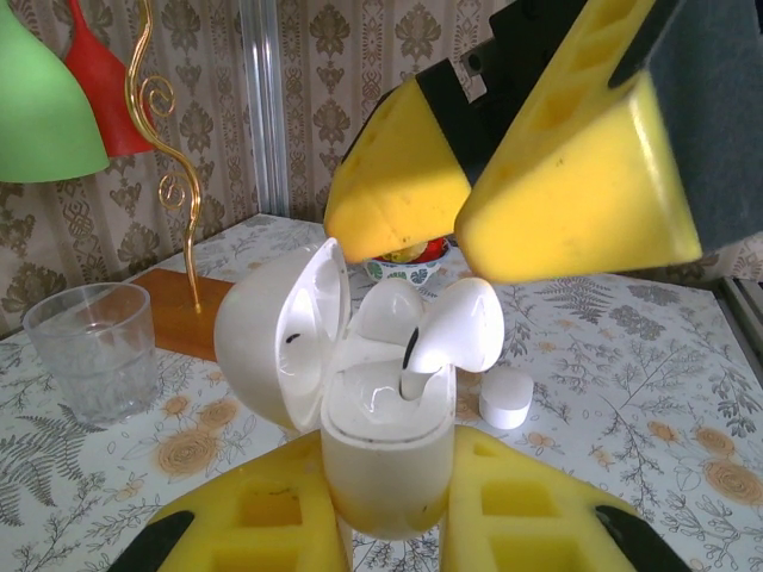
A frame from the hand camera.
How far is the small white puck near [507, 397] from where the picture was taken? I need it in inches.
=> About 15 inches
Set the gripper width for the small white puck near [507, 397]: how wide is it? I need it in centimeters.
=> About 4 centimeters
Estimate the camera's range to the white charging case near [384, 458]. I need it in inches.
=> About 3 inches
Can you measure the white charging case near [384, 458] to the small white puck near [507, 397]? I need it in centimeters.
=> About 33 centimeters
